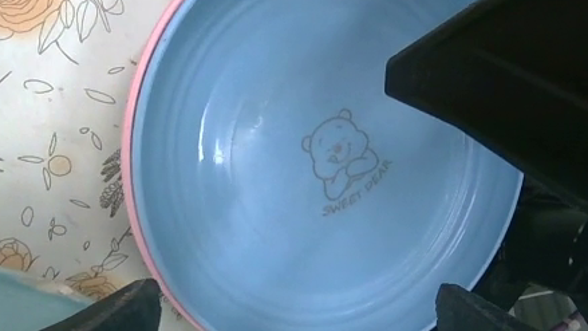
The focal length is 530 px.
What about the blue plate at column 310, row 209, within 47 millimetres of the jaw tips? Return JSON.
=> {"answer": false}
